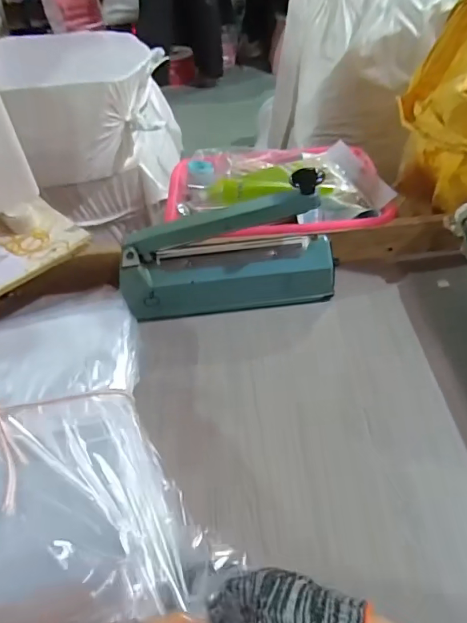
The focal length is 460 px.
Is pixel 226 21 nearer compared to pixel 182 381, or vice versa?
pixel 182 381

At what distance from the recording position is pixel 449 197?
0.745 metres

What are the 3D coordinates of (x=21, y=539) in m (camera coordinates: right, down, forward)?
(-0.191, 0.205, 0.414)

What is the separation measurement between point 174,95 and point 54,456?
2.570 meters

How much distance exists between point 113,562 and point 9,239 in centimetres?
51.0

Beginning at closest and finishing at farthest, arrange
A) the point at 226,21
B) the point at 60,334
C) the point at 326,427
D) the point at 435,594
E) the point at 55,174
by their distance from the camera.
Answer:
the point at 435,594 → the point at 326,427 → the point at 60,334 → the point at 55,174 → the point at 226,21

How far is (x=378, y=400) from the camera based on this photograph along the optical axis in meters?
0.559

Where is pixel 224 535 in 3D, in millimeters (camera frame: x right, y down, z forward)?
(-9, 223, 457)

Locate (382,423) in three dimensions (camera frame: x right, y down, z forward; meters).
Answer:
(0.175, 0.130, 0.537)

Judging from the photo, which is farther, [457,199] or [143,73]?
[143,73]

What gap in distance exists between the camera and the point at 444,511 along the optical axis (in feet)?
1.501

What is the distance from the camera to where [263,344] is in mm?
629

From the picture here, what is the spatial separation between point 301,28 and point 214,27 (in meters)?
1.550

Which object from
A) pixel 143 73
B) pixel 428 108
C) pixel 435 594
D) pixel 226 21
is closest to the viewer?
pixel 435 594

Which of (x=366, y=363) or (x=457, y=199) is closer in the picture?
(x=366, y=363)

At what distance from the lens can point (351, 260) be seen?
0.717m

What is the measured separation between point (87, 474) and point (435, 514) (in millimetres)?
346

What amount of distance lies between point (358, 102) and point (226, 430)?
0.784m

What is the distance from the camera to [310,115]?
1059 mm

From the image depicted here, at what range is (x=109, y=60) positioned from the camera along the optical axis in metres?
1.067

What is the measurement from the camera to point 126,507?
1.388ft

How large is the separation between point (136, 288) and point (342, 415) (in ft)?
1.051

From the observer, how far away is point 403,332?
62.7cm
